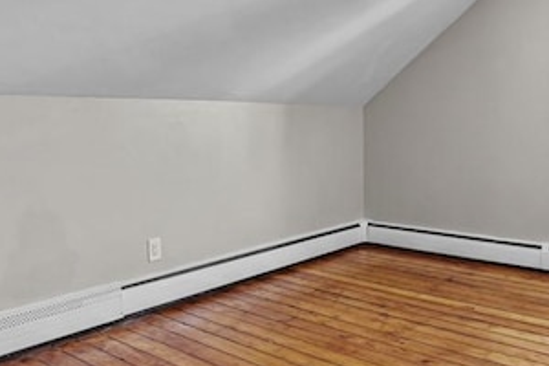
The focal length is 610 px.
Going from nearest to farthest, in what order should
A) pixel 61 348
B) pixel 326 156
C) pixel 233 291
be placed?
pixel 61 348
pixel 233 291
pixel 326 156

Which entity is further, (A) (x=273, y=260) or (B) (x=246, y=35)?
(A) (x=273, y=260)

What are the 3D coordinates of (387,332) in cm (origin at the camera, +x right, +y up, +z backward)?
(58, -75, -313)

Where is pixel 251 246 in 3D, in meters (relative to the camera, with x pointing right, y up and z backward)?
(-0.14, -0.42, -4.24)

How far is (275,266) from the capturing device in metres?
4.37

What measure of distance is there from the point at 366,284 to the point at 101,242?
5.43 ft

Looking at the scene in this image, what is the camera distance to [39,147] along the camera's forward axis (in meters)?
3.10

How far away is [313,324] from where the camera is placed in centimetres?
329

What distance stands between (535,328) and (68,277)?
2375 mm

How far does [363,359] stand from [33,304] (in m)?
1.58

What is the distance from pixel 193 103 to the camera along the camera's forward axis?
3.80 meters

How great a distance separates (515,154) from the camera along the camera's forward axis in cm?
417

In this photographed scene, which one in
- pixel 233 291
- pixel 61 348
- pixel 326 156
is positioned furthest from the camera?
pixel 326 156

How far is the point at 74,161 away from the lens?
3.24 meters

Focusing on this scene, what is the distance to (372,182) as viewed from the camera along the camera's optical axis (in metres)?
5.12

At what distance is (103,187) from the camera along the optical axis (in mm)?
3375

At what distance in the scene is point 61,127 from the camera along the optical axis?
318 centimetres

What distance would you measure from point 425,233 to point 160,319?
224 cm

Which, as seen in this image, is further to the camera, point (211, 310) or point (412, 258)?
point (412, 258)

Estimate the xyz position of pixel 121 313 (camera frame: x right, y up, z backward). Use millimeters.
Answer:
(-799, -691, -3459)

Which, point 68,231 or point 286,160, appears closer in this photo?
point 68,231

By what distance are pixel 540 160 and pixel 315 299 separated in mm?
1814

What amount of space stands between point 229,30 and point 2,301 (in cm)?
168
